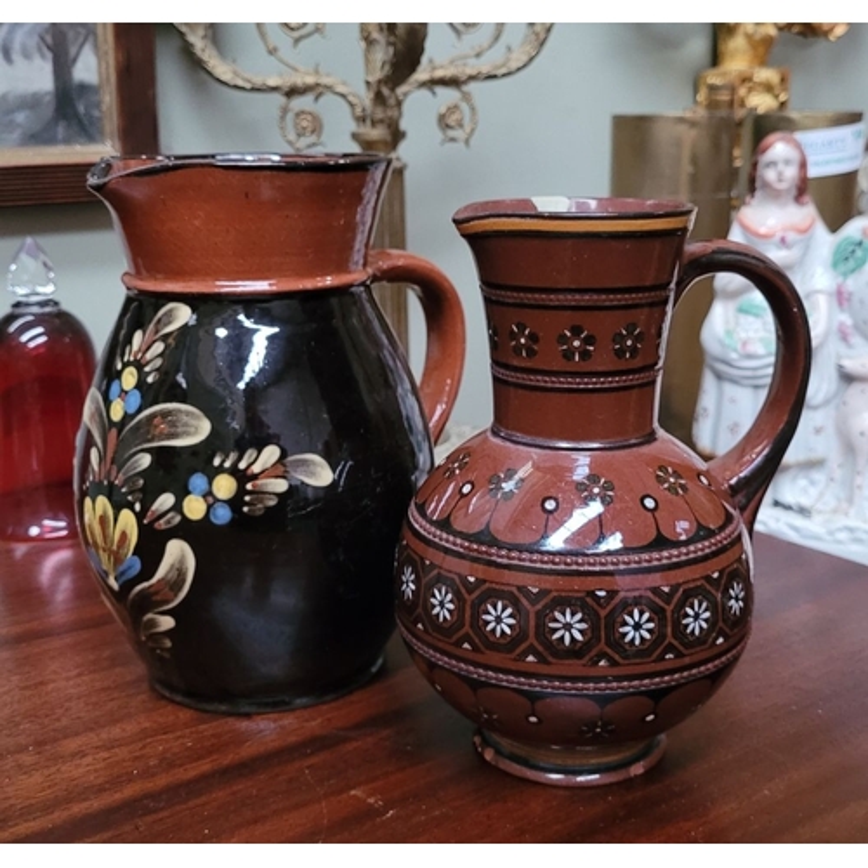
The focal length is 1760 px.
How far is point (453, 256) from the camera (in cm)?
111.8
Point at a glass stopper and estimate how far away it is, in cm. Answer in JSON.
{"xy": [30, 273], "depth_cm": 85.9}
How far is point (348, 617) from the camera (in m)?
0.652
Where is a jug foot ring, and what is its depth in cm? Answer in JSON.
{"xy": [266, 700], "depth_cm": 65.8}
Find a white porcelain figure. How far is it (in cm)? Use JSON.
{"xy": [752, 323], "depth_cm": 99.8}
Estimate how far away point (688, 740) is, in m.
0.636
